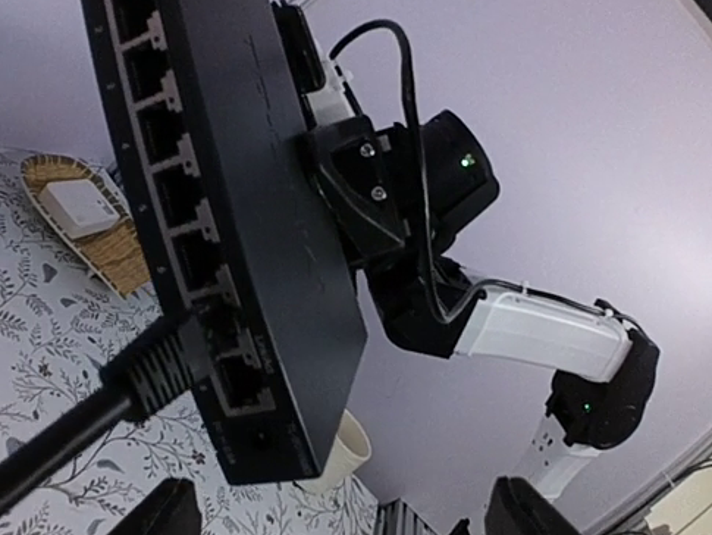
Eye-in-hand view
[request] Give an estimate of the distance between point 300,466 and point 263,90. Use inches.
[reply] roughly 4.1 inches
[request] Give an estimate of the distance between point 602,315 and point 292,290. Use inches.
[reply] roughly 15.3 inches
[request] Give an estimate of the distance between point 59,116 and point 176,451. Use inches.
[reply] roughly 17.8 inches
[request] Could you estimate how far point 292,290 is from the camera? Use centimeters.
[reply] I'd estimate 12.5 centimeters.
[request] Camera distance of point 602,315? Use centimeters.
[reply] That's 42.4 centimeters.
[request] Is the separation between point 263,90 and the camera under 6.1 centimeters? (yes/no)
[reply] no
